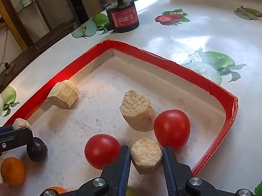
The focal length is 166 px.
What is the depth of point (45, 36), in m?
1.25
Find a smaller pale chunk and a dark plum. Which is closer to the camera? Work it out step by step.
Smaller pale chunk: at (147, 155), depth: about 11.4 cm
Dark plum: at (37, 149), depth: about 14.8 cm
Compare the depths: 11.4 < 14.8
Answer: smaller pale chunk
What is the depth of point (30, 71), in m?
0.26
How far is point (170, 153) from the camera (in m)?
0.11
